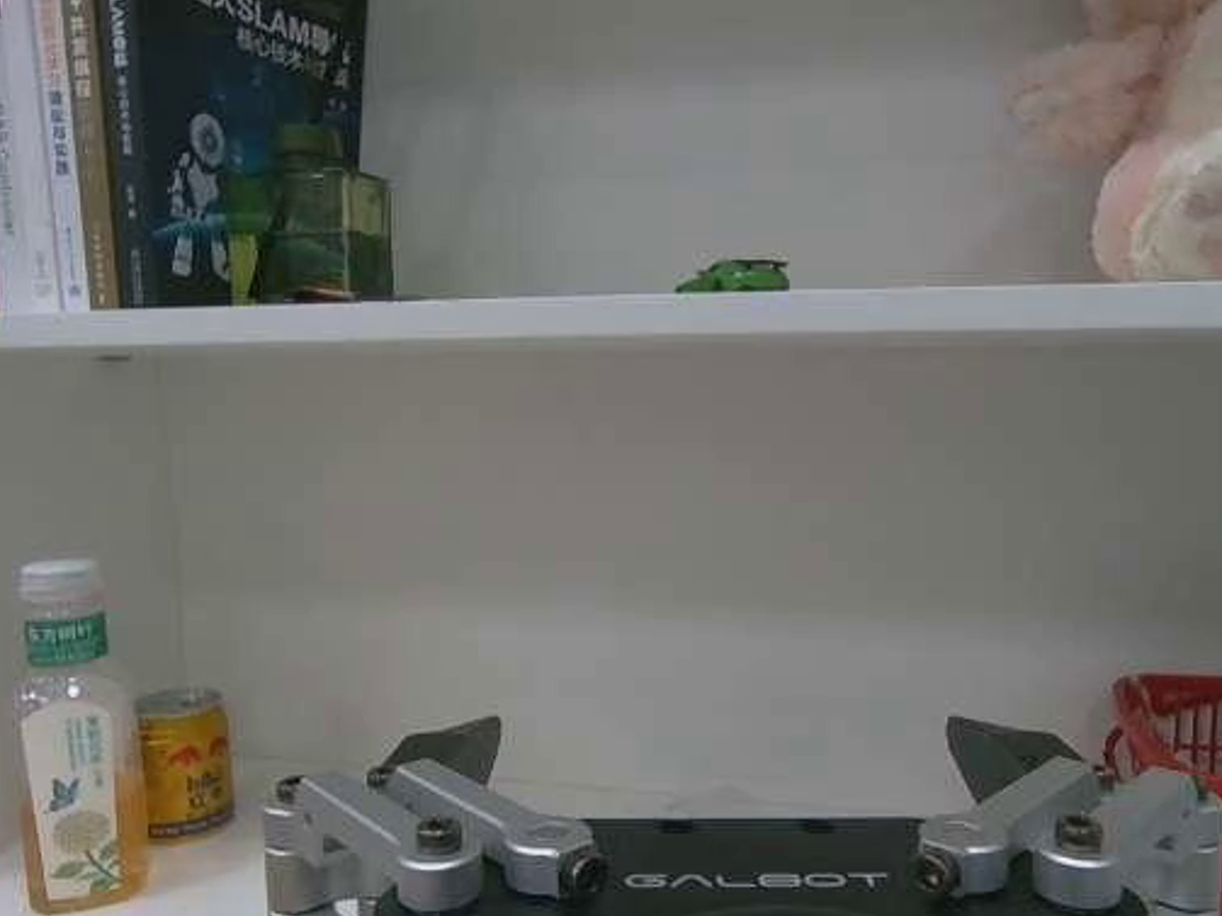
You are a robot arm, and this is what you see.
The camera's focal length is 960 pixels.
- farthest of the drink bottle and the small can: small can
- the drink bottle overall length (mm): 206
